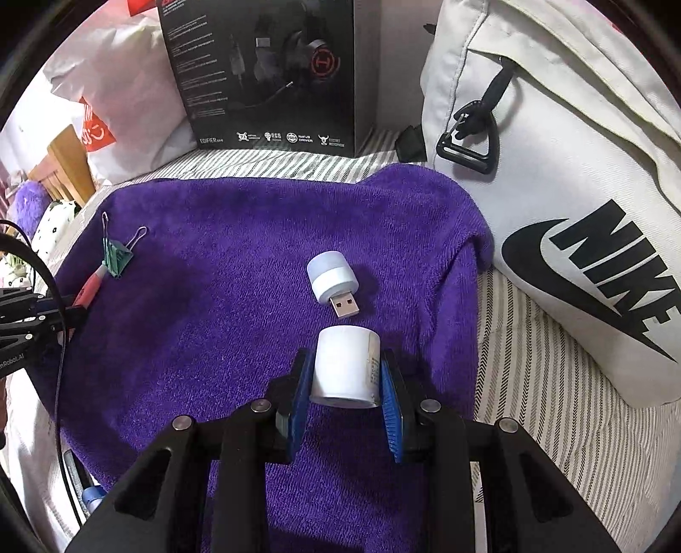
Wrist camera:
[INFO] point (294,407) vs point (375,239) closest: point (294,407)
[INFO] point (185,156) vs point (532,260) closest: point (532,260)
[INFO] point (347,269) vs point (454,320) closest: point (454,320)
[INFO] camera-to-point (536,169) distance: 9.1 centimetres
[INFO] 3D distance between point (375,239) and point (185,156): 29.1 centimetres
